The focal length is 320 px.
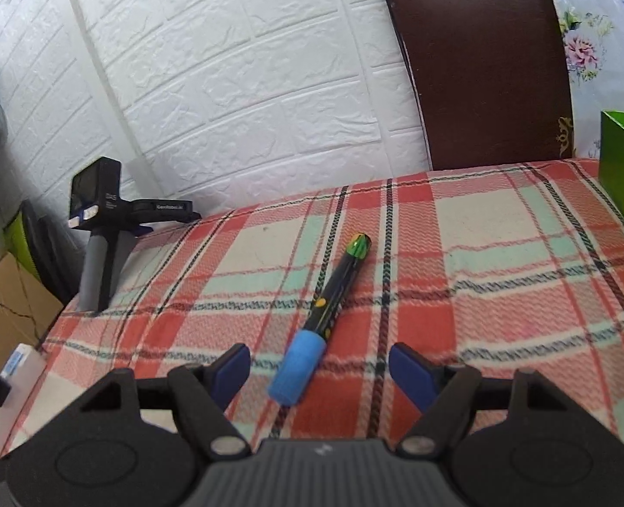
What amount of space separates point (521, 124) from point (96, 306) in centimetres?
49.3

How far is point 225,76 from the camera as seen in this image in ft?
1.044

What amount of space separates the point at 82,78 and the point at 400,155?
0.455m

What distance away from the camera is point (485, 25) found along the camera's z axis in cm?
21.4

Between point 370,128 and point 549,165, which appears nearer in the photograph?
point 549,165

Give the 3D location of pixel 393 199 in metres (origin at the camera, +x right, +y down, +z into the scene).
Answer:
(0.073, -0.050, 0.286)

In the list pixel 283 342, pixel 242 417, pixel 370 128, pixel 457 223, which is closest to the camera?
pixel 242 417

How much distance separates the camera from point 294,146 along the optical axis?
35.7 centimetres

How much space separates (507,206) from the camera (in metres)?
0.221

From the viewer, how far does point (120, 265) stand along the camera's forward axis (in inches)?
13.85

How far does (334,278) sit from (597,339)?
0.160 metres

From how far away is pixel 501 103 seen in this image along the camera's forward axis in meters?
0.254

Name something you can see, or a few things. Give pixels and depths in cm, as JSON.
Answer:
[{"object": "blue cap", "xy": [300, 373], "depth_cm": 15.4}, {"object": "black marker", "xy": [337, 288], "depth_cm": 19.3}, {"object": "plaid cloth", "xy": [467, 236], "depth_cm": 21.0}]

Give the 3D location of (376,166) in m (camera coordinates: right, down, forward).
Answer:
(0.071, -0.098, 0.349)

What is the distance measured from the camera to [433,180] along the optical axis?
0.961ft

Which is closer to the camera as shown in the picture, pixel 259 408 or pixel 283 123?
pixel 259 408

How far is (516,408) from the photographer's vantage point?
0.059 metres

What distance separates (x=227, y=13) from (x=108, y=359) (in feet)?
1.188
